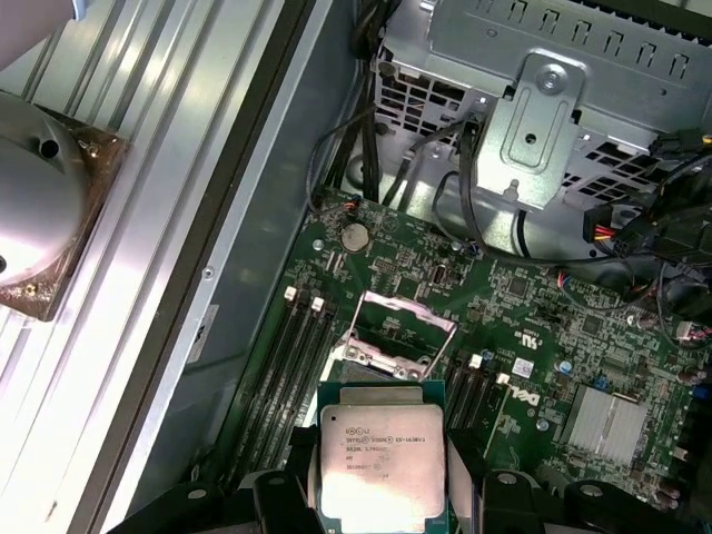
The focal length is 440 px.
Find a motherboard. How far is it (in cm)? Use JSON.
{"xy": [570, 394], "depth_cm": 31.0}
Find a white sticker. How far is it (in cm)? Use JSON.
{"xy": [523, 367], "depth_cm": 31.3}
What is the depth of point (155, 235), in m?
0.34
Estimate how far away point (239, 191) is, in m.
0.18
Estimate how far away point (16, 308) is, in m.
0.33
